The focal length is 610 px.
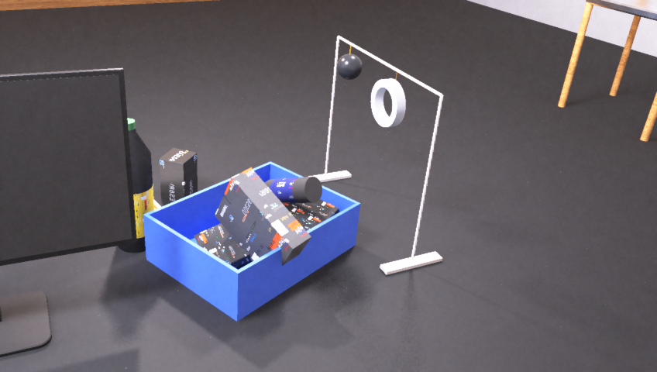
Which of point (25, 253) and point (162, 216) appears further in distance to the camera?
point (162, 216)

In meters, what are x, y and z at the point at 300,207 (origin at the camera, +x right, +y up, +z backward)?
(-0.068, -0.051, -1.466)

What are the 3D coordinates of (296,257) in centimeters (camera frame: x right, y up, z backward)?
(-7.0, -15.6, -132.0)

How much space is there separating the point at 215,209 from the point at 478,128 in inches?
46.50

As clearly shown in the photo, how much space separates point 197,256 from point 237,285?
12.0 centimetres

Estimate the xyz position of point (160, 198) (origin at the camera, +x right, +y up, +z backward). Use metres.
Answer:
(-0.451, -0.034, -1.634)

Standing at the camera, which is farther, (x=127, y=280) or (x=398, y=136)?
(x=398, y=136)

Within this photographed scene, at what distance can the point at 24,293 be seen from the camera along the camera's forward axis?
48.75 inches

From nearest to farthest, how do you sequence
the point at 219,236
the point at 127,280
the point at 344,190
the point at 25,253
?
the point at 25,253, the point at 127,280, the point at 219,236, the point at 344,190

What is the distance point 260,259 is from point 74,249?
35.2 cm

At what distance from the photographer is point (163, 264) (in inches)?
53.11

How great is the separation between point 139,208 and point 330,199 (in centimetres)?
45.4

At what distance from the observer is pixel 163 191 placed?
1.624 meters

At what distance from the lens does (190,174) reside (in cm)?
162.3

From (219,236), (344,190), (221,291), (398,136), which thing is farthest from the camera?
(398,136)

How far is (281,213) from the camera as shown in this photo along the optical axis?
127.5 centimetres

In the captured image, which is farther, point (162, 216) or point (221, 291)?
point (162, 216)

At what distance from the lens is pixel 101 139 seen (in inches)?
42.19

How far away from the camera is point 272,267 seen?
1261 mm

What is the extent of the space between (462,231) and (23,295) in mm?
1051

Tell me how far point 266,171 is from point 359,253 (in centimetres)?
33.4

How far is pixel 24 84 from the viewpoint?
976 millimetres

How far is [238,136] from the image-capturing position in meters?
2.037
